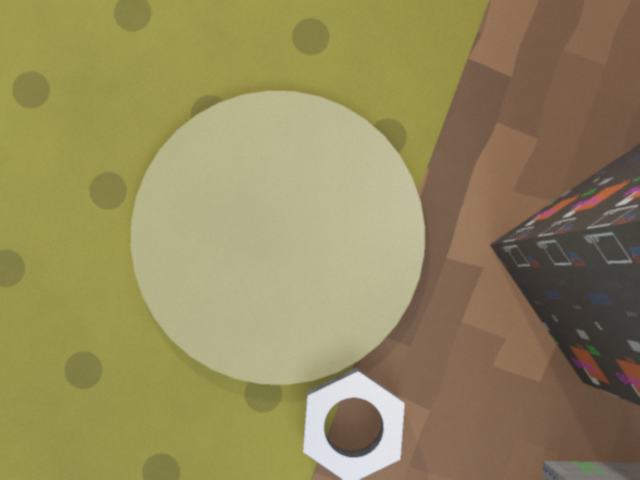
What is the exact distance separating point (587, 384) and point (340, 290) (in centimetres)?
9.0

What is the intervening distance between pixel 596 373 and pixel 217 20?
0.176m

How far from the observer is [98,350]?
400mm

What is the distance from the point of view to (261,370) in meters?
0.396

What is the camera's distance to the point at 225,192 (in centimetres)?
39.7

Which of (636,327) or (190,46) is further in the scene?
(190,46)

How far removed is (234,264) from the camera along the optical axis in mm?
397

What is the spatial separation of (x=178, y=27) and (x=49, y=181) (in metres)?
0.070

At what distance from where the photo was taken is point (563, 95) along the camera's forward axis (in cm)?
40.3

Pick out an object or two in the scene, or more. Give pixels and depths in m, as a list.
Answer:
- nut (371,453): 0.382 m

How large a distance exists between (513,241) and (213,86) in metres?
0.121

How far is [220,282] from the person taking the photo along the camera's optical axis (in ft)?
1.300

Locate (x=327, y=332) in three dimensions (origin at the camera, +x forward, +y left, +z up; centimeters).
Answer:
(39.6, -0.3, -3.2)

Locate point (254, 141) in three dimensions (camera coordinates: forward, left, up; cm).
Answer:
(39.8, 2.3, 3.4)

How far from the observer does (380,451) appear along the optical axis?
38.2 centimetres

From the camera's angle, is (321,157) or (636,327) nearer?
(636,327)

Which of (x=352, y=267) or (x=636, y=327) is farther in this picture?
(x=352, y=267)

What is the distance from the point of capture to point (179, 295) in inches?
15.59
